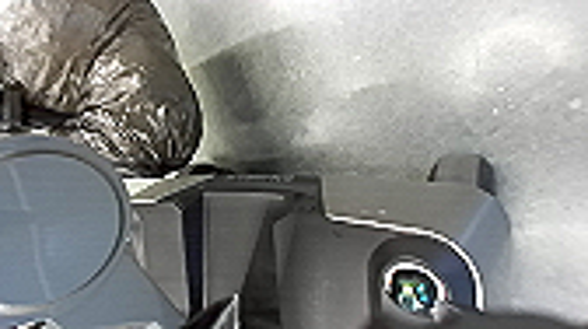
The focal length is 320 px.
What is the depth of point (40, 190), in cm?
23.7
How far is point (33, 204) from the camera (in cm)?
23.2
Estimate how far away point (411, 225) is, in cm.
30.6
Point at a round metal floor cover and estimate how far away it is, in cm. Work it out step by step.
Pixel: (64, 204)
Edge pixels: (64, 141), (64, 295)
Size in the image = 295 − 141 = 154 px
Real size ≈ 12.1 cm
Depth = focal length × real size ÷ size in the image = 320 × 12.1 ÷ 154 = 25.1 cm
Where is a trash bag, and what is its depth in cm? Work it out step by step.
Pixel: (89, 50)
Edge pixels: (26, 87), (187, 87)
Size in the image = 187 − 26 = 161 px
Real size ≈ 24.5 cm
Depth = focal length × real size ÷ size in the image = 320 × 24.5 ÷ 161 = 48.7 cm
